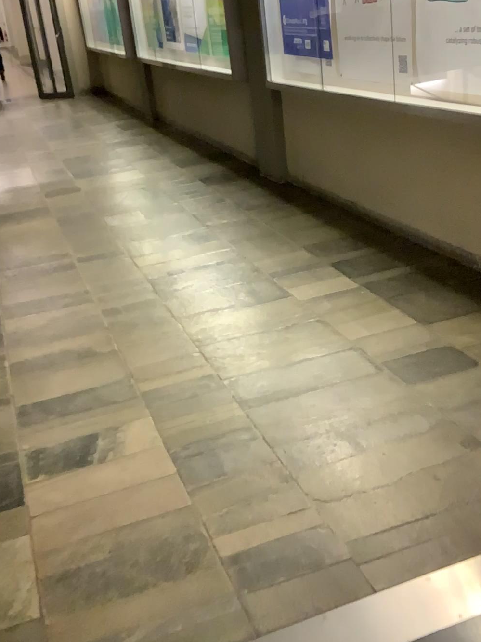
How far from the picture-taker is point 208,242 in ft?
15.2

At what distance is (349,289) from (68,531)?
195 cm

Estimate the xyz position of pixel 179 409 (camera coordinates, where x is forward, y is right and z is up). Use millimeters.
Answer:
(2796, -219, -318)

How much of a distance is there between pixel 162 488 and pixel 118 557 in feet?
1.02

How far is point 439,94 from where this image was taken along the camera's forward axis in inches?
139

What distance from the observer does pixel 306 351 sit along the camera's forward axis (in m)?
3.11

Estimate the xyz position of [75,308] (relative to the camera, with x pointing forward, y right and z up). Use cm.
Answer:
(388, -83, 7)

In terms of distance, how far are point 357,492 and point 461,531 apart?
323 millimetres

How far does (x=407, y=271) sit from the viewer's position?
3.88m

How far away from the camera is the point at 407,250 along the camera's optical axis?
4.16 meters

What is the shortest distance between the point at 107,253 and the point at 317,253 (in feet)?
4.23

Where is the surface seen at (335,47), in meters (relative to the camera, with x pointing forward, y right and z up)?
(4.51, 0.56, 1.63)

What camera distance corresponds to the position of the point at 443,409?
8.40 ft

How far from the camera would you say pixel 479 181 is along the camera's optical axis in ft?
11.5

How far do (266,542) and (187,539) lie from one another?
22cm

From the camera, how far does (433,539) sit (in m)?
1.99

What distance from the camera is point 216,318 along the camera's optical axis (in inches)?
139

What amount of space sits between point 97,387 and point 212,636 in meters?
1.43
